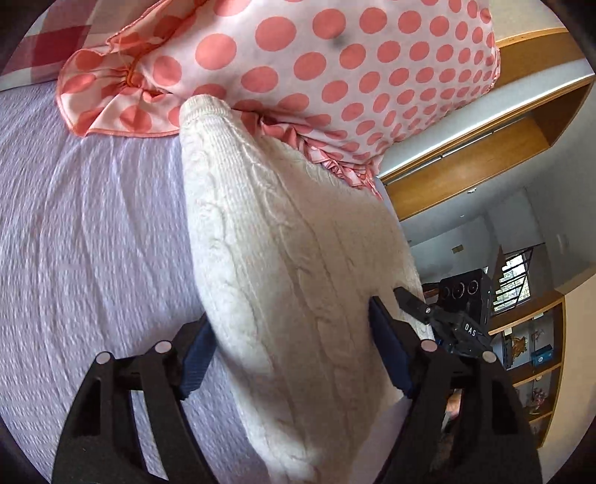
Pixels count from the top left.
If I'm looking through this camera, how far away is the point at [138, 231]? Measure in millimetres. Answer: 90
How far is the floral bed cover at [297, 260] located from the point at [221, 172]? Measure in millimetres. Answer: No floral bed cover visible
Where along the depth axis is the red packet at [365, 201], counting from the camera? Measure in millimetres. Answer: No red packet in this image
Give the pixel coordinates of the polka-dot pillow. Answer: [335, 63]
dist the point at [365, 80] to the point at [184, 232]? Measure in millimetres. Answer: 202
